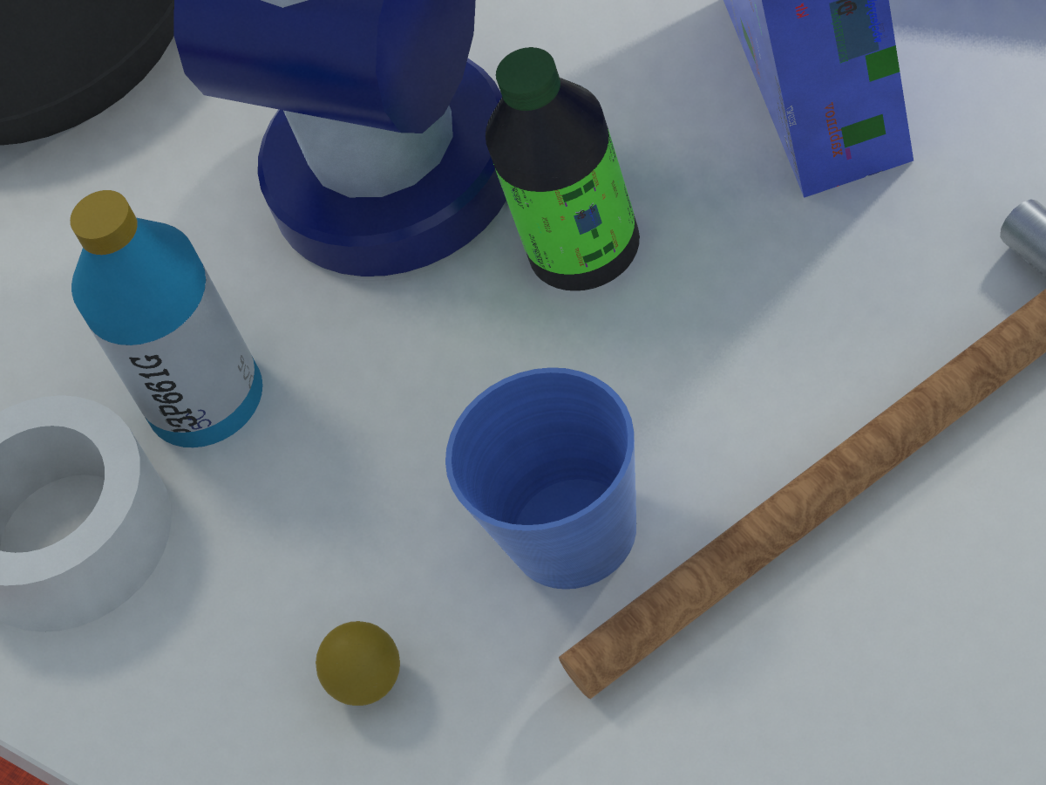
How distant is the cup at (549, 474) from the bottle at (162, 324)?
0.21 metres
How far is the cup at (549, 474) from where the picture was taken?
1.28 metres
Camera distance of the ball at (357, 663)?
1.22 metres
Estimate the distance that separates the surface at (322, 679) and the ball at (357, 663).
0.02 metres
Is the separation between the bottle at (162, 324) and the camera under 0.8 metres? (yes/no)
no
